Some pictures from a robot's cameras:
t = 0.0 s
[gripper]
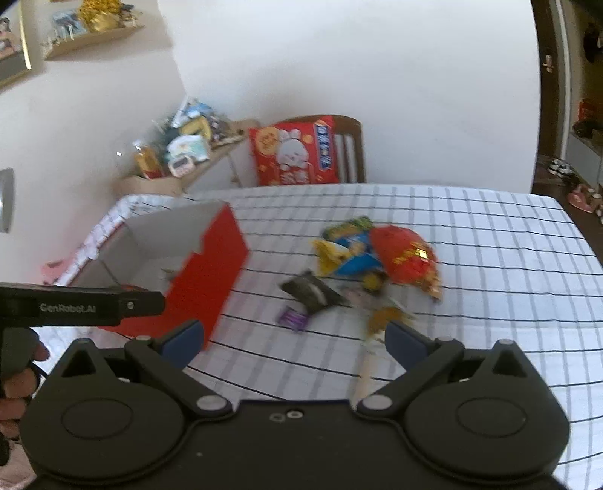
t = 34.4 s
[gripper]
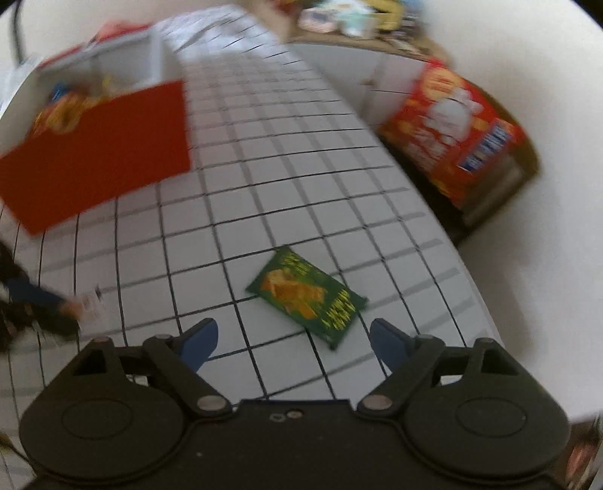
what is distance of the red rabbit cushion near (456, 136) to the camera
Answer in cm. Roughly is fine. ~63 centimeters
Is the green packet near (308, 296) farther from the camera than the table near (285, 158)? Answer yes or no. no
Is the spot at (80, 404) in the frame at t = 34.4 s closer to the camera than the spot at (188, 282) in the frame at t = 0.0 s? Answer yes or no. yes
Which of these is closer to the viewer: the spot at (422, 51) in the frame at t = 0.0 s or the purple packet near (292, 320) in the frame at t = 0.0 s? the purple packet near (292, 320) in the frame at t = 0.0 s
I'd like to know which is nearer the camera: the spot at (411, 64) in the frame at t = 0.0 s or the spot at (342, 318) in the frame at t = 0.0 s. the spot at (342, 318) in the frame at t = 0.0 s
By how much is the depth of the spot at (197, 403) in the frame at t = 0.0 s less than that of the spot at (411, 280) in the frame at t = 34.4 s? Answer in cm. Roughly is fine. 20 centimeters
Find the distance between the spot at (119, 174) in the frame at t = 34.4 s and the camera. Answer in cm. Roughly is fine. ~21 centimeters
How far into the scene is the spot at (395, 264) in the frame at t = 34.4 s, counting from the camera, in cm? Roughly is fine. ~26 centimeters
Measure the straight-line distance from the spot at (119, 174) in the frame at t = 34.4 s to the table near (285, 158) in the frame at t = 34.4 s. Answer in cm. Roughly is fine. ~18 centimeters
